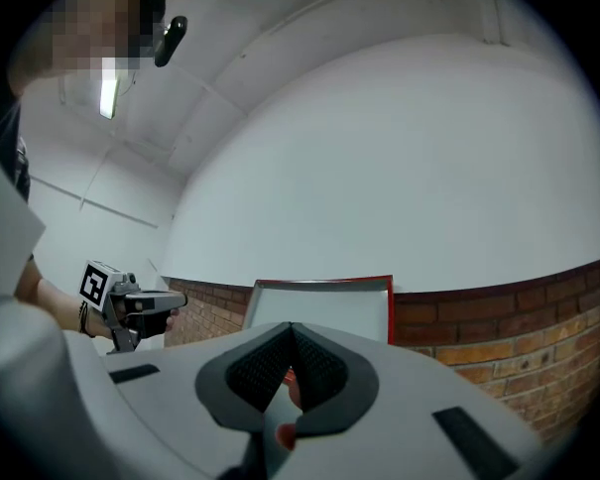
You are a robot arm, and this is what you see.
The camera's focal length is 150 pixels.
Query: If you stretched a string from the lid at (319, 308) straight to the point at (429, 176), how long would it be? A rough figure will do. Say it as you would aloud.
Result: three hundred ninety-eight millimetres
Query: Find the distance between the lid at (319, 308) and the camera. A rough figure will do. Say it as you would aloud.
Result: three hundred eighteen millimetres
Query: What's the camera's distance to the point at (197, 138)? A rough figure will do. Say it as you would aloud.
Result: one thousand five hundred seven millimetres
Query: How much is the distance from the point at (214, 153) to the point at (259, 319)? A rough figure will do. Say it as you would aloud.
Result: one thousand nine hundred twelve millimetres
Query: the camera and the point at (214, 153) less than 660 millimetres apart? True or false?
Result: false
